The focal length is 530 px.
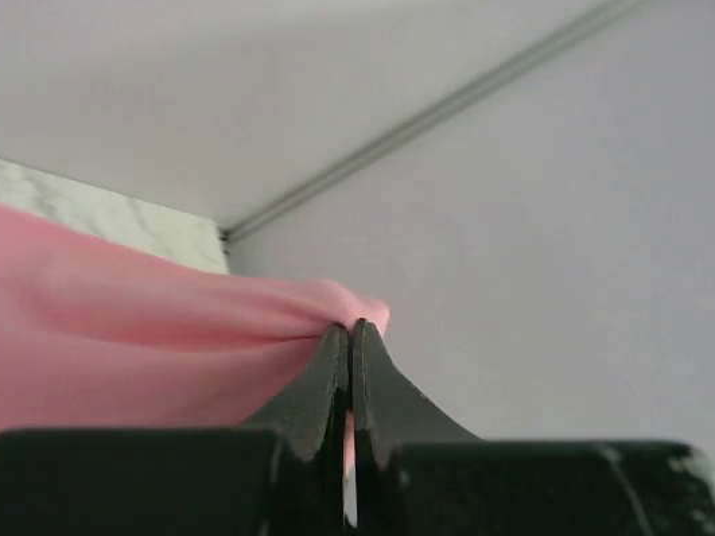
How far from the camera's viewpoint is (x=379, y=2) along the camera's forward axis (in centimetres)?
63.8

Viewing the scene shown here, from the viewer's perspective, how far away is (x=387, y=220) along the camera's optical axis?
93.4 cm

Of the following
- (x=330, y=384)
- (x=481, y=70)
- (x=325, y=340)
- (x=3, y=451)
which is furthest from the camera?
(x=481, y=70)

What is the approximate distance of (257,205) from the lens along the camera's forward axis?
1.025 m

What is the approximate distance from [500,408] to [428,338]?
0.156 meters

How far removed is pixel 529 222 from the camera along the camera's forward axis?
82.3cm

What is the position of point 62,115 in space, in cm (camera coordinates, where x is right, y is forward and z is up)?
(-36.1, 63.9, 18.7)

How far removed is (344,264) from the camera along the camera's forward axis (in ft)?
3.159

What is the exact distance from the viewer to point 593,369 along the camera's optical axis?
2.491 ft

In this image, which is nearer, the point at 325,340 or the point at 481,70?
the point at 325,340

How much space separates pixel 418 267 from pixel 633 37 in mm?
478

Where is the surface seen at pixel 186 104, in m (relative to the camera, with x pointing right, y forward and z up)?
(-0.226, 0.693, 0.216)

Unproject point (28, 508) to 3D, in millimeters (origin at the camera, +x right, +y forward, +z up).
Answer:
(-19, 31, -14)

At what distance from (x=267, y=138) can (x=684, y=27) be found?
0.633 m

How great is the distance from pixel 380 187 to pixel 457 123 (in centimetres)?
17.2

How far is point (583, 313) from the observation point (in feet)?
2.538

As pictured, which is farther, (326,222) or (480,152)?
(326,222)

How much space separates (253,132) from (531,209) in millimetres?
444

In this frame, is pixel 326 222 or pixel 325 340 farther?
pixel 326 222

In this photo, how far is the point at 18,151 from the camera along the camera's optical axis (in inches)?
26.42

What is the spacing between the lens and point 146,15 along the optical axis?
0.547 metres

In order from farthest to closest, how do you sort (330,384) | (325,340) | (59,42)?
(59,42)
(325,340)
(330,384)
